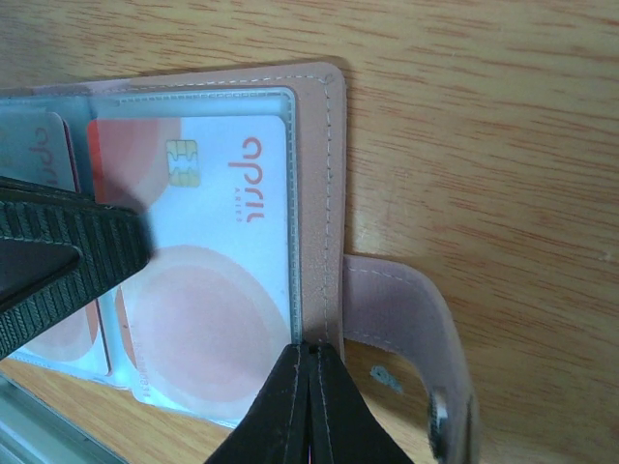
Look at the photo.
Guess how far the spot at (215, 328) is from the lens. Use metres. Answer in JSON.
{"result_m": 0.102}
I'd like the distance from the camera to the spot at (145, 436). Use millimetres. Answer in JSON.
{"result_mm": 146}
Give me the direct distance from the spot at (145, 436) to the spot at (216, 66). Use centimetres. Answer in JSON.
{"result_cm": 13.8}
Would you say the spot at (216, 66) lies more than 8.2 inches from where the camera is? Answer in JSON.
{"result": false}
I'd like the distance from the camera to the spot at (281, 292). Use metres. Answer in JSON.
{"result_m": 0.091}
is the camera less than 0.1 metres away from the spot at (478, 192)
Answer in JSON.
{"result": true}
